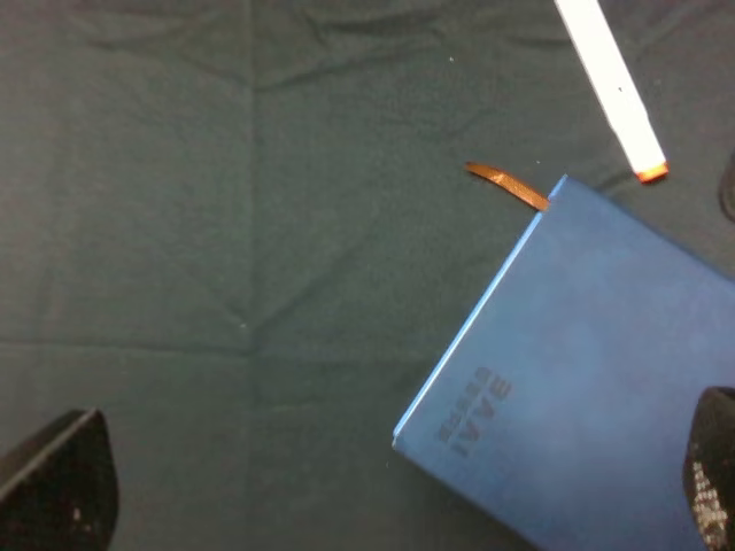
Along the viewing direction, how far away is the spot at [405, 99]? Close to 14.0 inches.
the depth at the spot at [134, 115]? The camera is 14.1 inches from the spot at [134, 115].
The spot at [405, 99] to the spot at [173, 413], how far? Just about 7.8 inches.
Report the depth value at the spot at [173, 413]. Roughly 13.9 inches.
